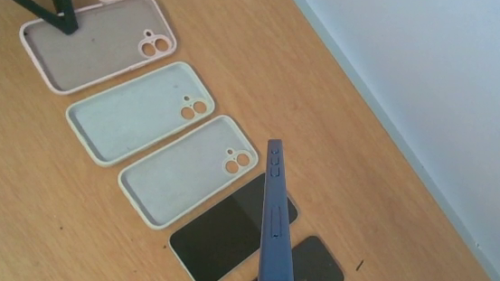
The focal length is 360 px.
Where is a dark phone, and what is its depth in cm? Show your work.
Location: (216, 241)
Endpoints: (214, 206), (247, 256)
Size in pixels = √((247 - 214)² + (256 - 206)²) = 60 px
Real size ≈ 6.7 cm
Depth = focal length × real size / size in pixels = 360 × 6.7 / 60 = 40.2 cm
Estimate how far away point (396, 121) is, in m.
0.553
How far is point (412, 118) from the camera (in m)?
0.528
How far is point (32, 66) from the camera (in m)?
0.371
